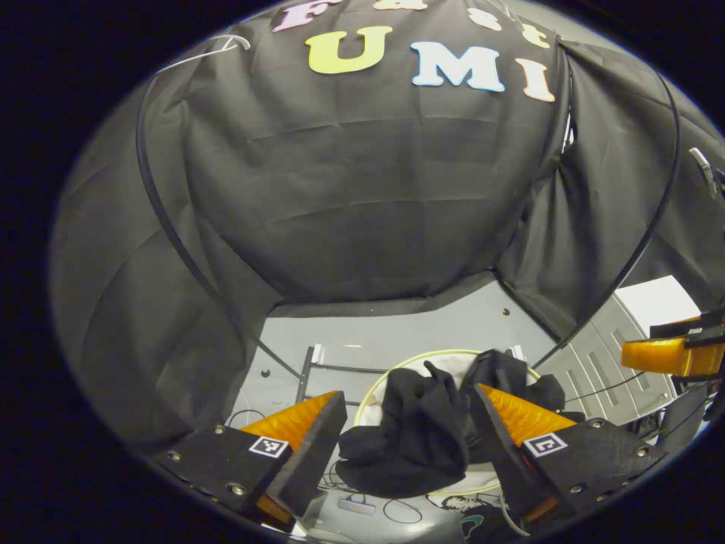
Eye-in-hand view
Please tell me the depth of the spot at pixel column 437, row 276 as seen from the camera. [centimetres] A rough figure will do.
106 centimetres

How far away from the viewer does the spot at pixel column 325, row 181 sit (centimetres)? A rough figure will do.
82 centimetres

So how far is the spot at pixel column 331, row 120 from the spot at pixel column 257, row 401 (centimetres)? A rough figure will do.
133 centimetres

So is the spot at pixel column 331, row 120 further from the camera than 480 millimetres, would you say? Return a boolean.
True

